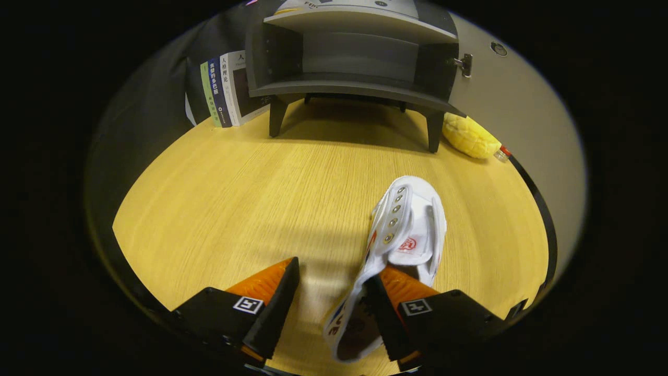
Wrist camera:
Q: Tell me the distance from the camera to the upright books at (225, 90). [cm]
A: 23.7 cm
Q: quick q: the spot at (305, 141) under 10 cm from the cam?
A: no
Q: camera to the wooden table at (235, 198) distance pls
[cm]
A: 18.5 cm
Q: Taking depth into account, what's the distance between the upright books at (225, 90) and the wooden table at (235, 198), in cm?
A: 29.3 cm
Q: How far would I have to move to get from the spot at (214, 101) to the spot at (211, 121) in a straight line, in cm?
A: 14.1 cm
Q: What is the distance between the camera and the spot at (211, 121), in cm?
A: 36.3 cm
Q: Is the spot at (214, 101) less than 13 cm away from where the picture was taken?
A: no
